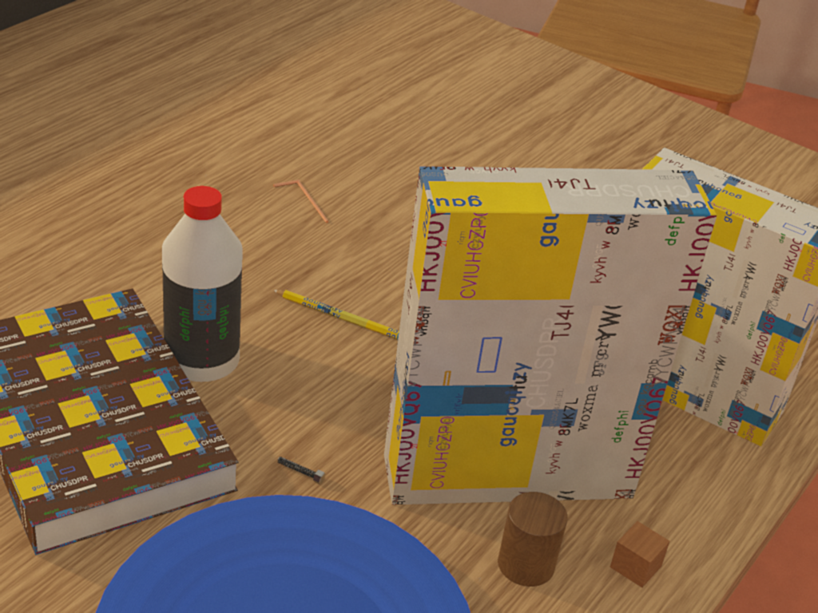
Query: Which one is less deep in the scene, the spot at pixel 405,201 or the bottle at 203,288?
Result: The bottle at 203,288
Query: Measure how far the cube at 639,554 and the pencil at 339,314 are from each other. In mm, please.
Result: Around 370mm
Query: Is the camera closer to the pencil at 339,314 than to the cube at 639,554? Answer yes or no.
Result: No
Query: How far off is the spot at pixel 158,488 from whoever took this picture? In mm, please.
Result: Around 997mm
